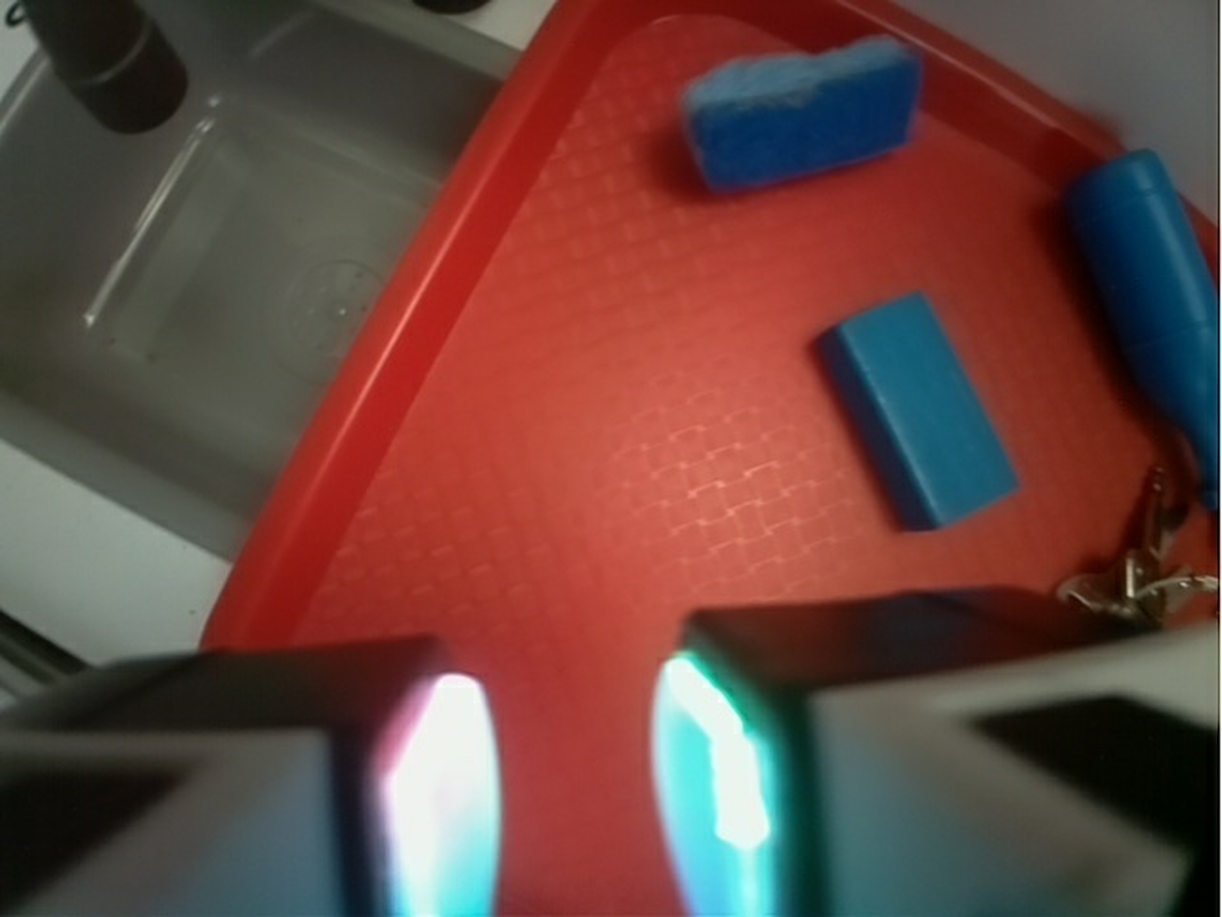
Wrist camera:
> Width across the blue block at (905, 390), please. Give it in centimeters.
3.2 centimeters wide.
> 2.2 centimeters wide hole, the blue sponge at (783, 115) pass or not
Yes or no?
No.
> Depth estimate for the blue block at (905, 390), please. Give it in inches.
It's 6.6 inches away.
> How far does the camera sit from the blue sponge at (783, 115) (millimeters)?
That's 171 millimeters.
